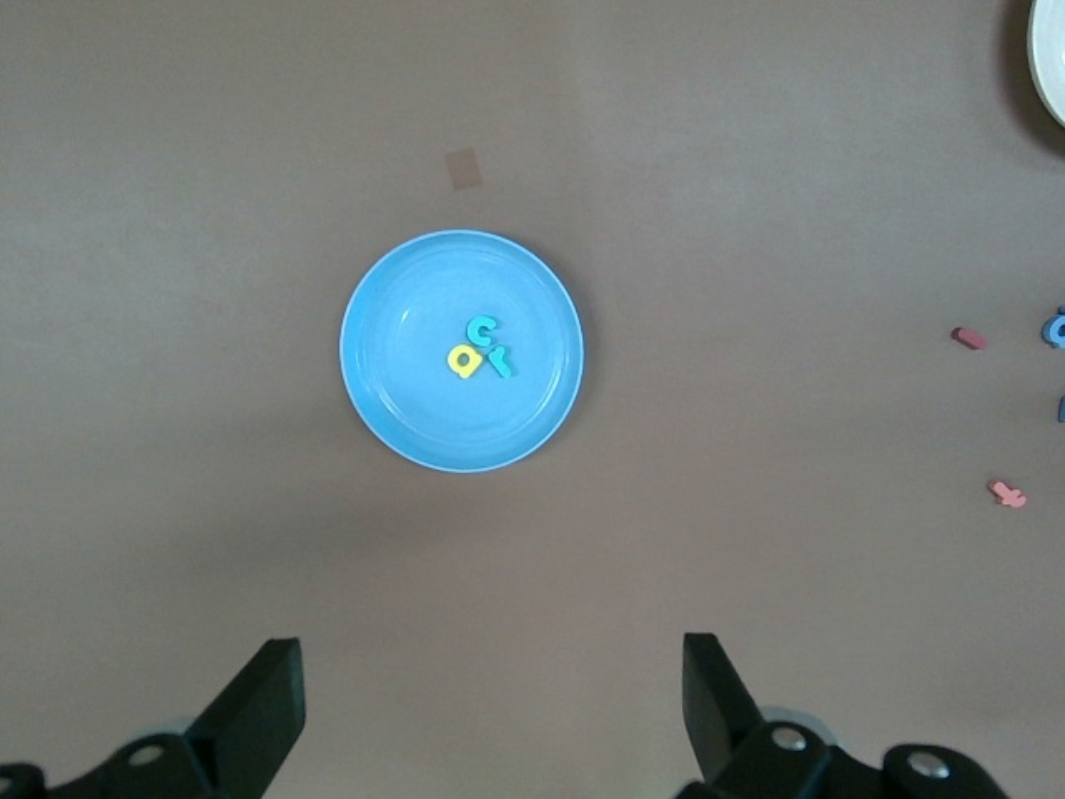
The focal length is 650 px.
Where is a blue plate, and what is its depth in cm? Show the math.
Pixel: (400, 401)
Endpoints: (340, 351), (584, 351)
Span in the image = 584 − 340 = 244 px
Physical span ≈ 19.8 cm
Depth = focal length × physical span / span in the image = 650 × 19.8 / 244 = 52.7 cm
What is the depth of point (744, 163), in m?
0.517
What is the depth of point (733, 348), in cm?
54.8
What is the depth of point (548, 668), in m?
0.610
